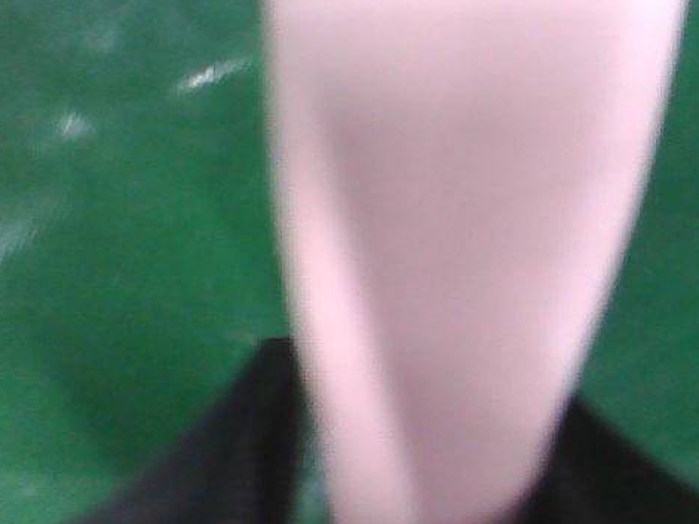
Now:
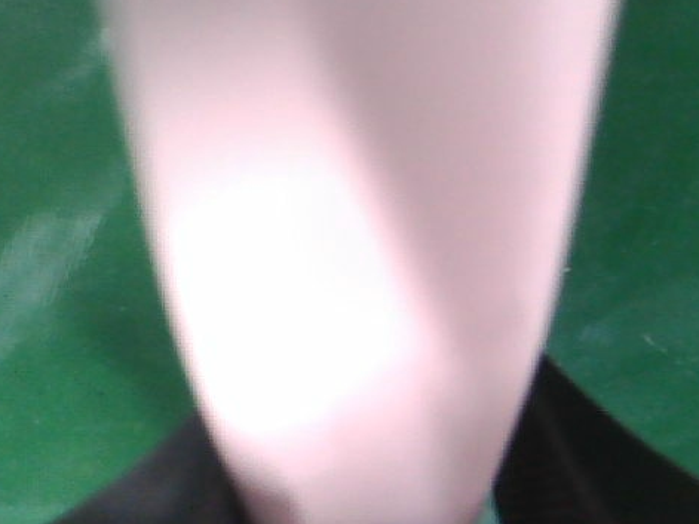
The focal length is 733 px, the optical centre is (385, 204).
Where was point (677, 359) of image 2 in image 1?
[643, 257]
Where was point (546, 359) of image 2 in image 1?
on the gripper
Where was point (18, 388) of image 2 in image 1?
out of view
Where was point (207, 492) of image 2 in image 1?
on the gripper
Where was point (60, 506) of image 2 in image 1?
out of view
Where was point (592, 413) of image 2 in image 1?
on the gripper
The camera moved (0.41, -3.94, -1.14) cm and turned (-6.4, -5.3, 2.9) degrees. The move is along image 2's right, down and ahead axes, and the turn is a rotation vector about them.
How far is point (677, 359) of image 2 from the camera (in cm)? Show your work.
Same point in image 1: (643, 257)
Lens distortion: small
With the camera's turn undone = (643, 257) rotated by (6.4, 5.3, -2.9) degrees = (722, 160)
Parallax in y = 160 - 359 = -199 px
Pixels from centre = 160 - 204 = -44 px
Depth = (focal length * move down - pixels from centre * move ahead) / parallax = (733 * (-3.94) - (-44) * (-1.14)) / (-199) = (-2888.02 - 50.16) / (-199) = -2938.18 / (-199) = 14.8 cm
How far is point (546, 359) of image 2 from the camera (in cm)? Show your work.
Same point in image 1: it moves with the camera, so can't triangulate
Depth ≈ 10.5 cm
